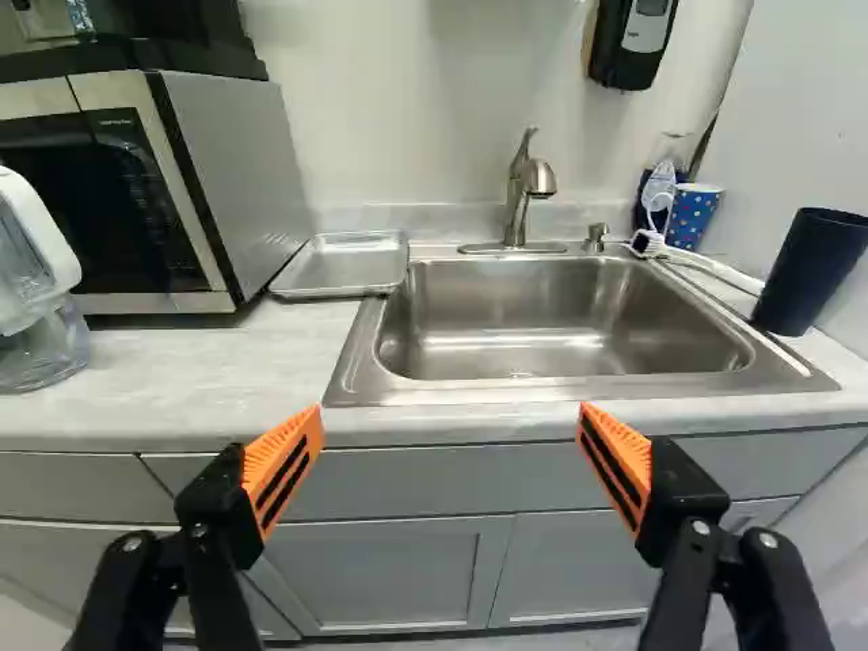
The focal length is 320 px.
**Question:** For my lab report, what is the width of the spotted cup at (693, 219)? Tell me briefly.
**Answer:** The spotted cup at (693, 219) has a width of 0.078 meters.

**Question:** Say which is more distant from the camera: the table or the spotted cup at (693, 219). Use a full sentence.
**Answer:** Between the table and the spotted cup at (693, 219), the one lying at greater depth is the spotted cup.

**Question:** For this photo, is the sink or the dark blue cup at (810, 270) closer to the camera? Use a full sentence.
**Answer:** Of the sink and the dark blue cup at (810, 270), nearest the camera position is the dark blue cup.

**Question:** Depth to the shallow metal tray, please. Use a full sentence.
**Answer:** Relative to the camera, the shallow metal tray sits at a depth of 0.680 meters.

